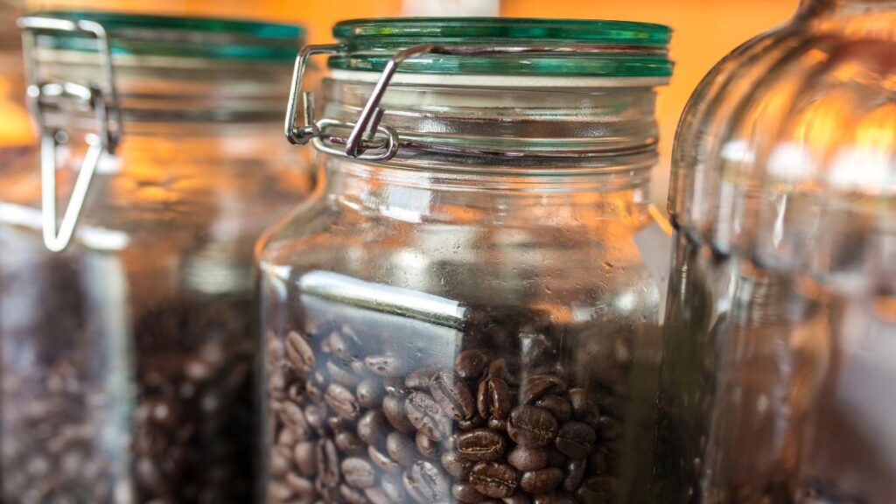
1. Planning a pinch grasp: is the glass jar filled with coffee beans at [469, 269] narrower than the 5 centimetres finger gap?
No.
